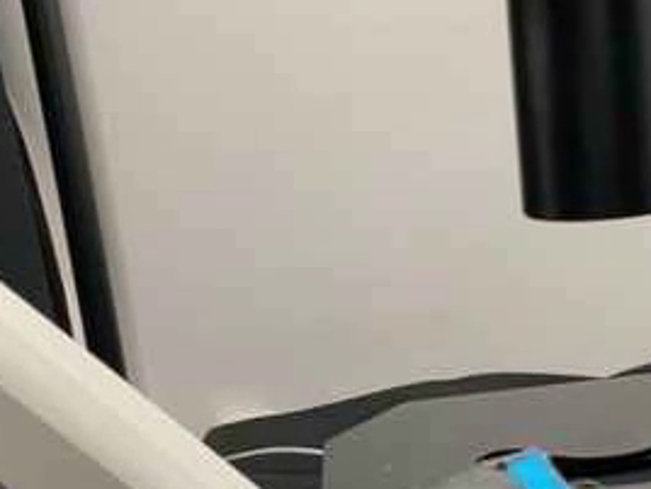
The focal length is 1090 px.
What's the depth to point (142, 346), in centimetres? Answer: The camera is 115.0 cm from point (142, 346).
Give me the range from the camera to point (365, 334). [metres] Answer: Looks like 1.124 m.
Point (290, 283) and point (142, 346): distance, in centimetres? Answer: My estimate is 17.1 cm.
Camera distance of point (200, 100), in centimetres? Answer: It's about 110.7 cm away.
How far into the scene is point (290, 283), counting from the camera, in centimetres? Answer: That's 112.2 cm.
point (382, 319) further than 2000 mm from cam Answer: no
